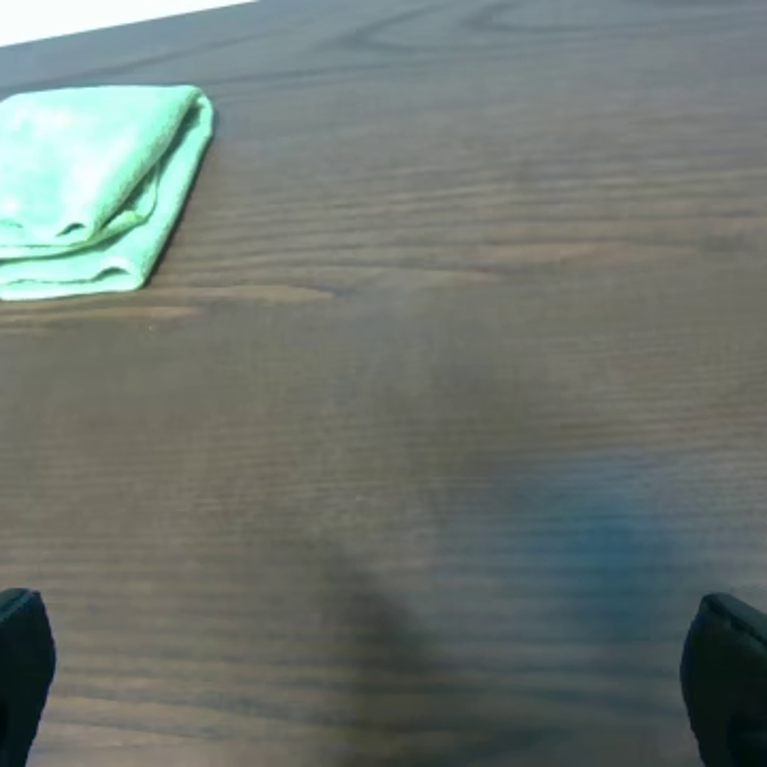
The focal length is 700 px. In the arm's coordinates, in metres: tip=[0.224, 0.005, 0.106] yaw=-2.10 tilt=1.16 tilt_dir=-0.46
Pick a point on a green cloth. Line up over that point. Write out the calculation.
Green cloth: at (54, 190)
Going straight down, the gripper lands: below the picture
Error right in the picture ≈ -0.173 m
Error up in the picture ≈ 0.267 m
Picture right, in the arm's axes = (cos(yaw), sin(yaw)) = (cos(-2.10), sin(-2.10)) = (-0.505, -0.863)
Picture up, in the arm's axes = (-sin(yaw), cos(yaw)) = (0.863, -0.505)
Move = error right · picture right + error up · picture up = -0.173 · (-0.505, -0.863) + 0.267 · (0.863, -0.505) = (0.318, 0.014) m
Goal = tip + move = (0.224, 0.005) + (0.318, 0.014) = (0.542, 0.019) m
Distance to move = √(0.318² + 0.014²) = 0.318 m
Lined up to begin with (within 0.02 m)? 0.318 ≥ 0.02, so no
